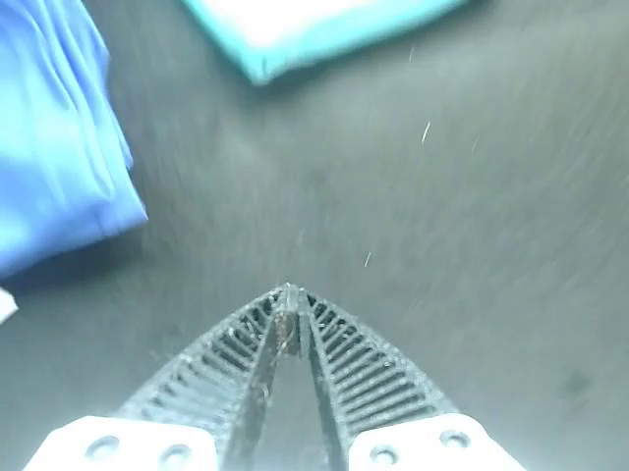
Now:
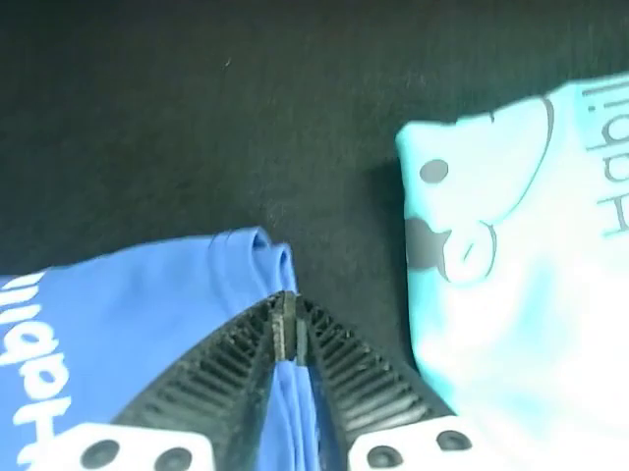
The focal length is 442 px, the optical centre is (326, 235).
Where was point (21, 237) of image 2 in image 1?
out of view
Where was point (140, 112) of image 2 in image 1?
out of view
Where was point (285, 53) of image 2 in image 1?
out of view
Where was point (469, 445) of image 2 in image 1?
on the gripper
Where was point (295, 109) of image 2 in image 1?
out of view
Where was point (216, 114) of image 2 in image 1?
out of view
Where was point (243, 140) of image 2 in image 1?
out of view
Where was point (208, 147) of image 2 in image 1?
out of view
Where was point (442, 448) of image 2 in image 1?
on the gripper
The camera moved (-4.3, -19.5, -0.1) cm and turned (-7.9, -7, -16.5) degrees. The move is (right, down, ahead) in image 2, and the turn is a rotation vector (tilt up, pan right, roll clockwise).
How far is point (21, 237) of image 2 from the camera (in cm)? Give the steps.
Match in image 1: out of view, so can't triangulate
Depth ≈ 18.8 cm
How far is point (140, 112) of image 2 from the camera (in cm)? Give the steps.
Match in image 1: out of view, so can't triangulate
Depth ≈ 18.6 cm
